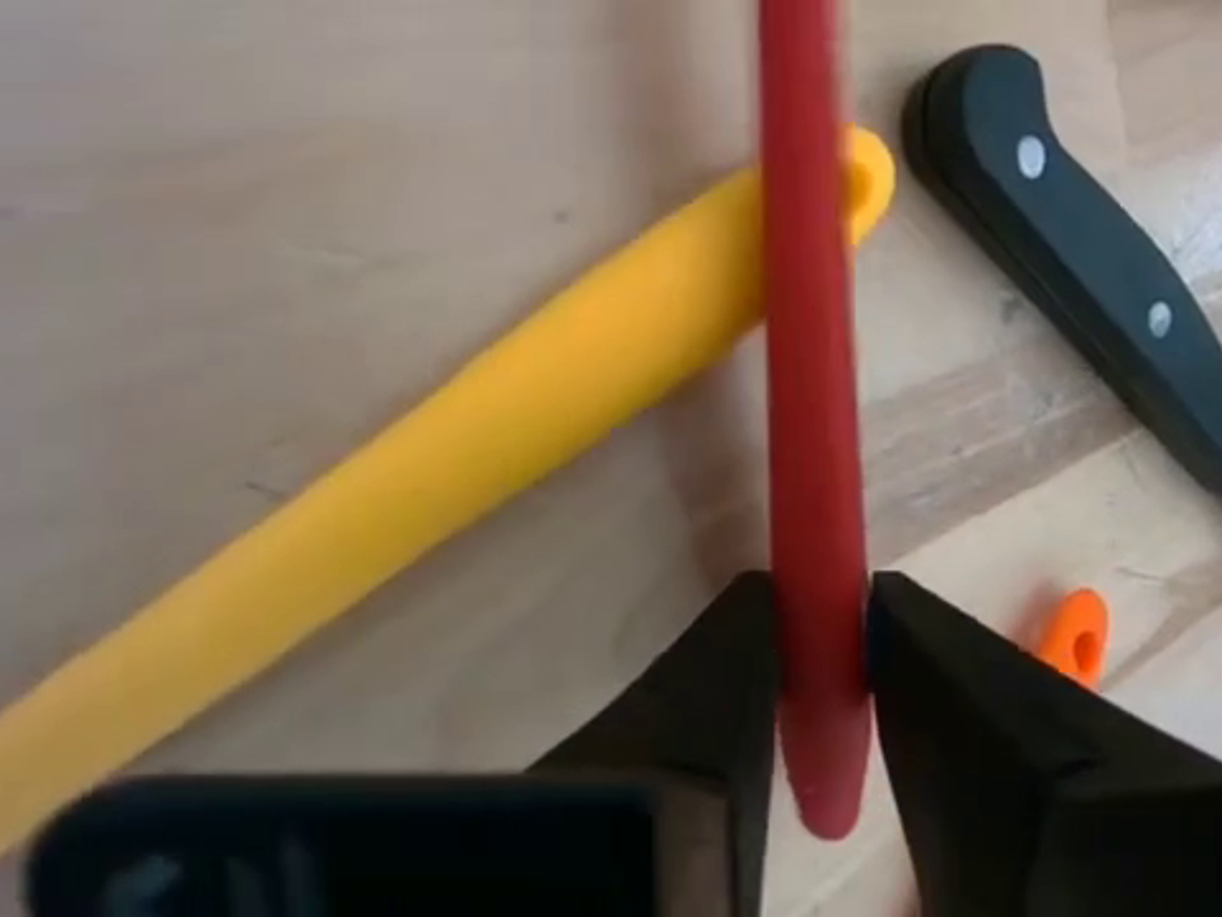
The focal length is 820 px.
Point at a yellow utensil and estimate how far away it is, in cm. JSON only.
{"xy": [650, 317], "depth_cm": 9.4}
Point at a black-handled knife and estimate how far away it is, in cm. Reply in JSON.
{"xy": [1057, 233], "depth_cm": 12.3}
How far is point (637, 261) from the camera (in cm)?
9.5
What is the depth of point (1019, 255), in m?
0.13
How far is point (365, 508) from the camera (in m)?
0.09
